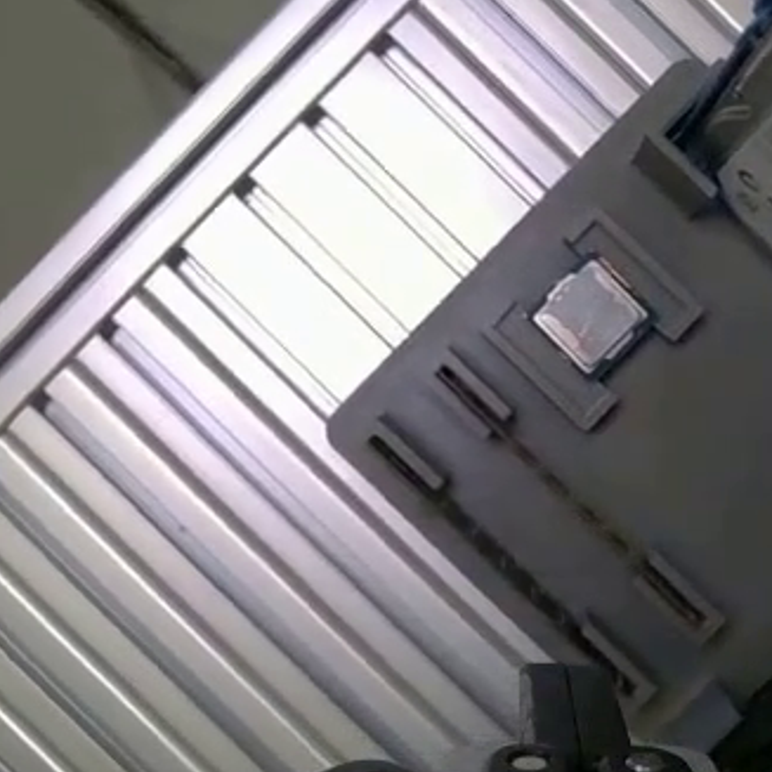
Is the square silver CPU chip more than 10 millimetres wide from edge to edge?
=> yes
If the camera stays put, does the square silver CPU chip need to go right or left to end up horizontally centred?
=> left
